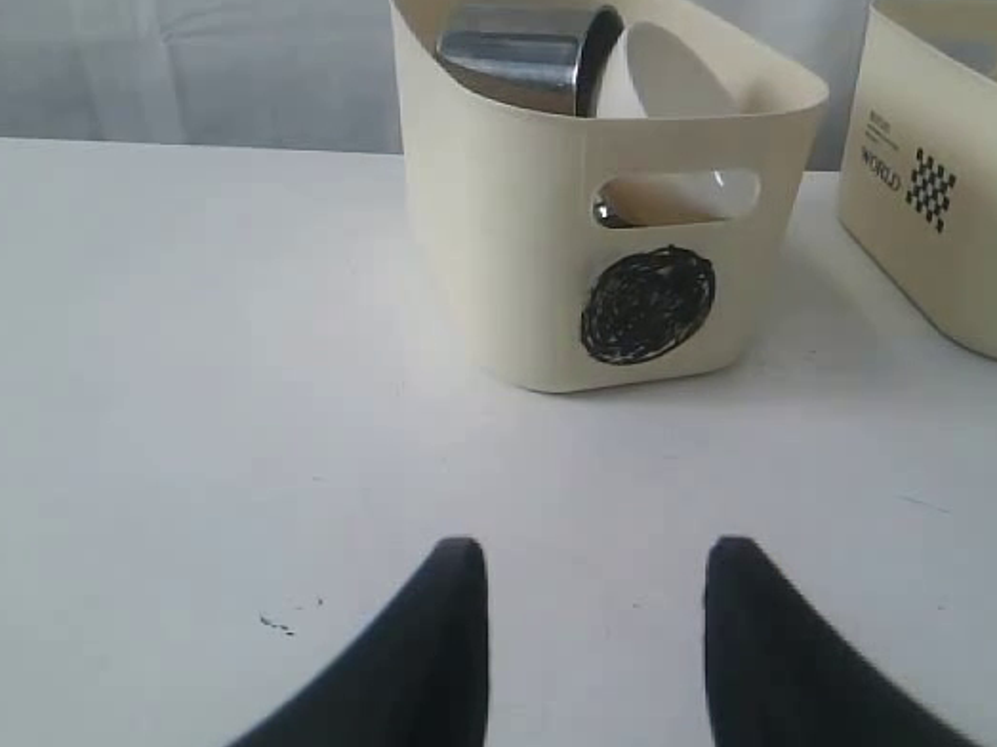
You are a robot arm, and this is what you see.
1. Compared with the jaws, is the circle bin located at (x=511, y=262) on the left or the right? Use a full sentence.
With the gripper as reference, the circle bin located at (x=511, y=262) sits to the left.
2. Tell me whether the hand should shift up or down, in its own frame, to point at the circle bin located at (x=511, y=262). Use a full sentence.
In gripper coordinates, pointing straight at the circle bin located at (x=511, y=262) requires the gripper to move down.
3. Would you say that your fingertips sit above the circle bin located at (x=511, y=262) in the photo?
No.
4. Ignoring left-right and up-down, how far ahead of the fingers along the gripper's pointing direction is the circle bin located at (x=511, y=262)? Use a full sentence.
The approach depth from the fingertips to the circle bin located at (x=511, y=262) is about 0.296m.
